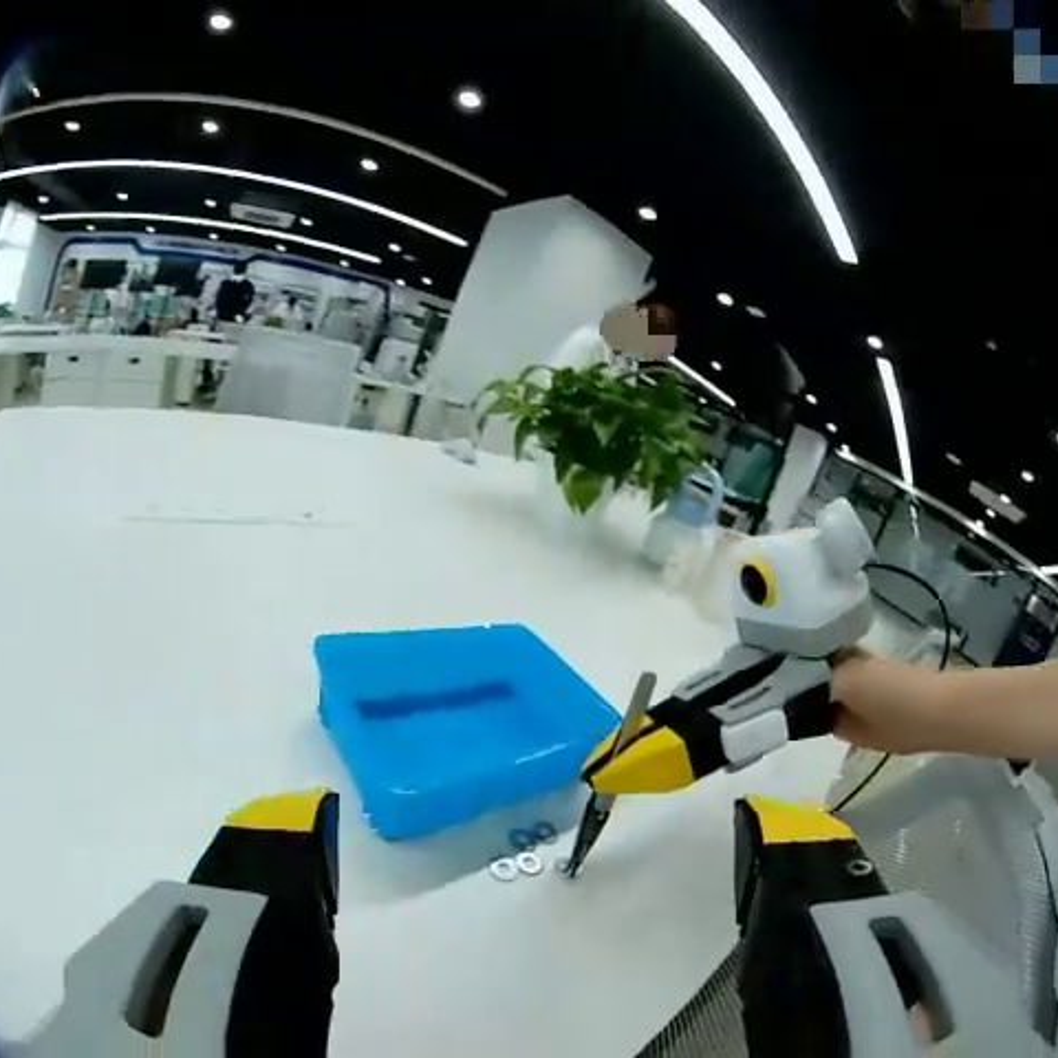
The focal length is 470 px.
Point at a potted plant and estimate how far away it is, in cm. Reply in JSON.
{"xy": [616, 430], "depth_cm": 70.9}
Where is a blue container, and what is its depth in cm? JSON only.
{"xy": [455, 726], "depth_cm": 30.5}
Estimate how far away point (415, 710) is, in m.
0.302
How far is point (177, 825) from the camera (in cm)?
15.3
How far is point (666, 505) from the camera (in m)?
0.856
